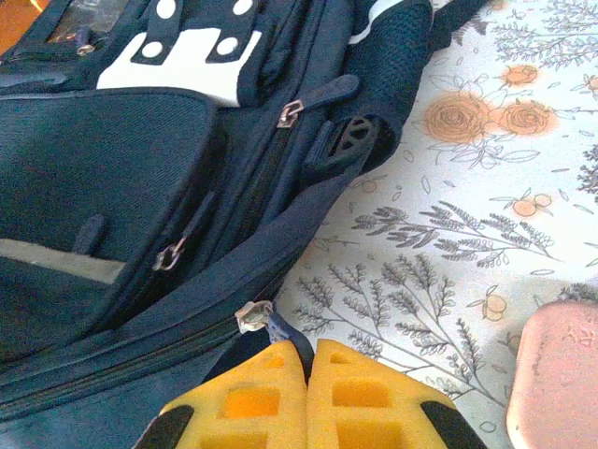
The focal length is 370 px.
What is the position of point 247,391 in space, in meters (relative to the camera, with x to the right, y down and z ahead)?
(-0.011, 0.033, 0.071)

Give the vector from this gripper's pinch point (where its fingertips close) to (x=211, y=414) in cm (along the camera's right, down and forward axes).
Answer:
(-1.6, -0.4, -3.3)

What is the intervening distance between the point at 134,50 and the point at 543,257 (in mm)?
284

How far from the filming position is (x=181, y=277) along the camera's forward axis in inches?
6.03

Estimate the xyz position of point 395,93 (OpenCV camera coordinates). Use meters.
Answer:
(0.044, -0.061, 0.170)

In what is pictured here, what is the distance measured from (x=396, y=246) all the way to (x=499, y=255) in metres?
0.054

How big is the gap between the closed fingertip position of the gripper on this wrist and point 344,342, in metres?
0.106

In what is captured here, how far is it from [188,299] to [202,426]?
0.065 m

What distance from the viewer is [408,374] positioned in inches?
7.07

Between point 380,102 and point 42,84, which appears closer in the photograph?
point 380,102

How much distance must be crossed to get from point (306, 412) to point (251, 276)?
0.213 feet

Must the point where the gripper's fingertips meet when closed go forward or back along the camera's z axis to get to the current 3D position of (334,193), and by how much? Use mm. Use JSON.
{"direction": "forward", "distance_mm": 50}

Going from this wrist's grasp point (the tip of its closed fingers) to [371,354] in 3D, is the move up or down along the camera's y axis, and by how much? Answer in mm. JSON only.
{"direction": "down", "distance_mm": 32}

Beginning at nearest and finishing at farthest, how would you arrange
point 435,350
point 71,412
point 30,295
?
point 71,412
point 30,295
point 435,350

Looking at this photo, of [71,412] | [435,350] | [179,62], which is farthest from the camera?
[179,62]

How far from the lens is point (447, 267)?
200 millimetres

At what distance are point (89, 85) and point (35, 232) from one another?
0.122 m

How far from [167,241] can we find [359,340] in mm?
110

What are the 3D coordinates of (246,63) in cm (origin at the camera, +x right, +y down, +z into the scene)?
(-3.2, -9.2, 20.7)

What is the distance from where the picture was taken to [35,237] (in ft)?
0.563

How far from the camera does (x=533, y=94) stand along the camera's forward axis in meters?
0.240

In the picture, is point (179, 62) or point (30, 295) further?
point (179, 62)

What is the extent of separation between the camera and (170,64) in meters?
0.229

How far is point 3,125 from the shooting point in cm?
23.0

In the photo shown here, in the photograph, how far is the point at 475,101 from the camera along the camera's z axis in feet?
0.815

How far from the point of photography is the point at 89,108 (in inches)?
8.50

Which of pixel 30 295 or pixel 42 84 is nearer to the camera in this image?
pixel 30 295
